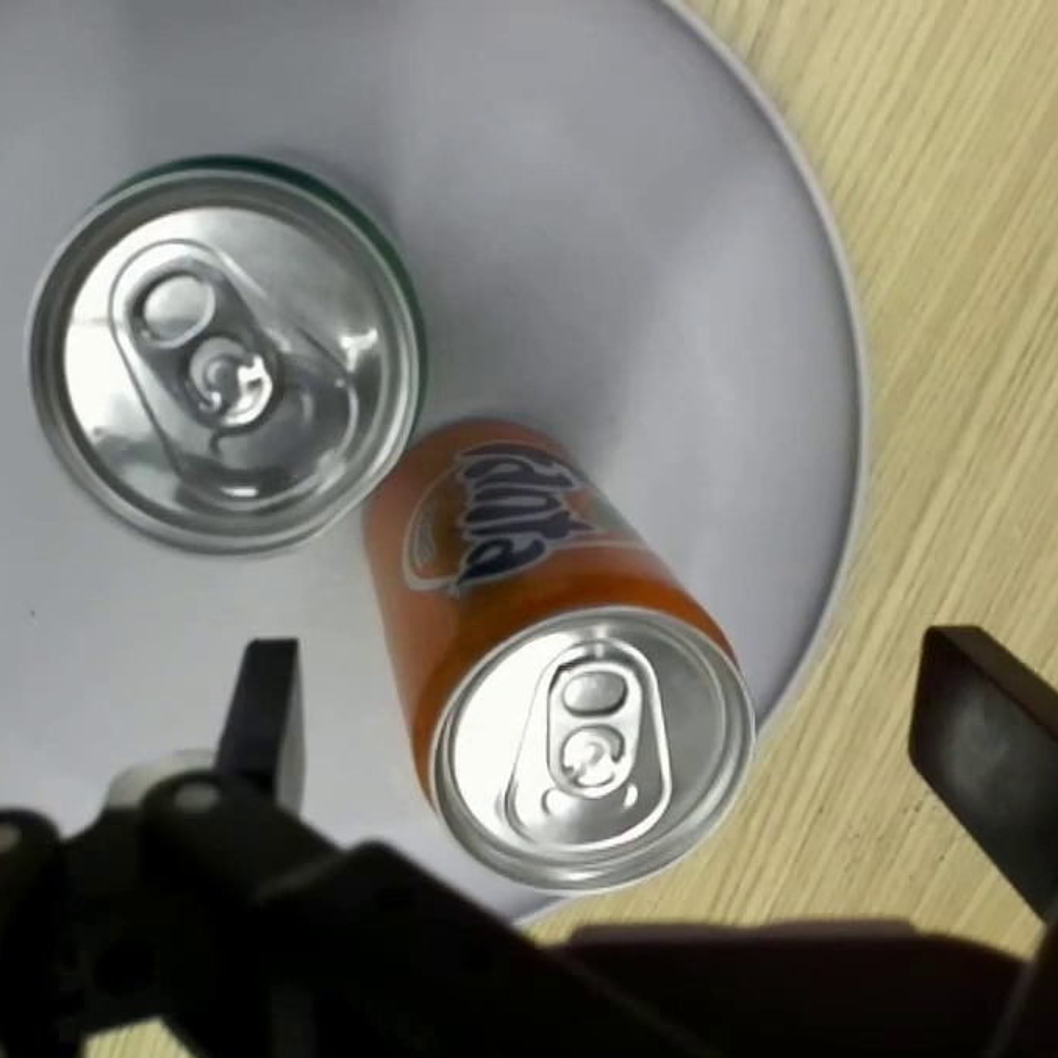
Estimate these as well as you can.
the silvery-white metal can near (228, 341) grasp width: 5.3 centimeters
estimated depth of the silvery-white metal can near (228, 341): 15.6 centimeters
